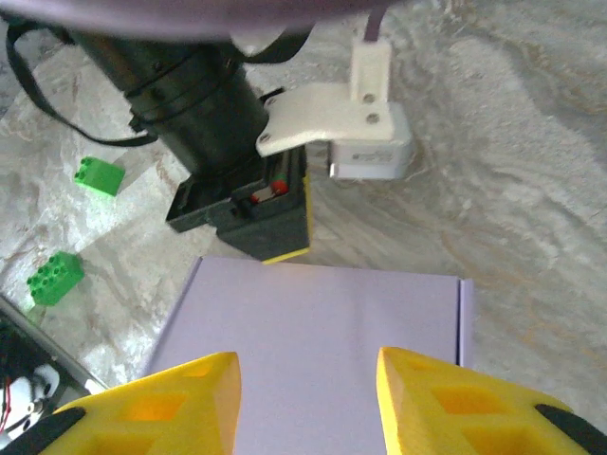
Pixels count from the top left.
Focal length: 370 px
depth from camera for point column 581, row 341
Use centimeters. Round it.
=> Roughly 23 centimeters
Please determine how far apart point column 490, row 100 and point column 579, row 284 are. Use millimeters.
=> Roughly 152 millimeters
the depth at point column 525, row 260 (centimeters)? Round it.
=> Roughly 25 centimeters
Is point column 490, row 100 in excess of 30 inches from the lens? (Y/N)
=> N
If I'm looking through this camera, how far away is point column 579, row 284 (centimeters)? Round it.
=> Roughly 23 centimeters
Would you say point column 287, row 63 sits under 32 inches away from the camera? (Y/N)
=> Y
